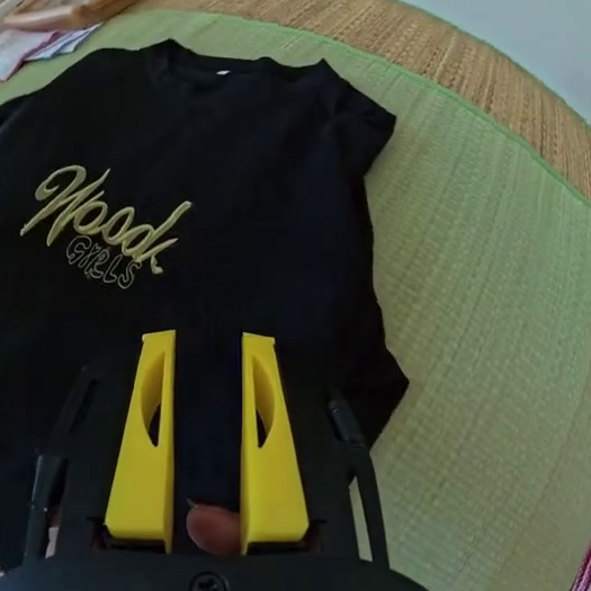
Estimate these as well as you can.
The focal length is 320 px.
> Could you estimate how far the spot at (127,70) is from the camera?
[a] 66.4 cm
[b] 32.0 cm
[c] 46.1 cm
c
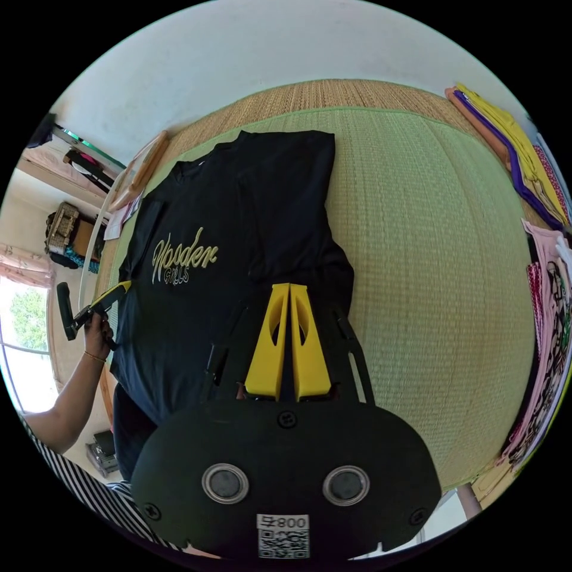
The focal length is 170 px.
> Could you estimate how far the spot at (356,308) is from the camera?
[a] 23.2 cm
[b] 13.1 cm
a
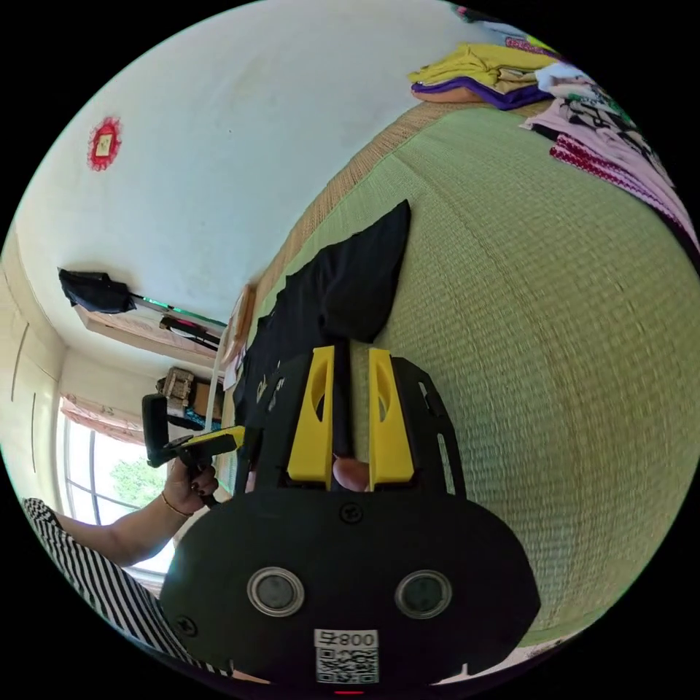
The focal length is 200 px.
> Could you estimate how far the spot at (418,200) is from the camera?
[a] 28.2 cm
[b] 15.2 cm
a
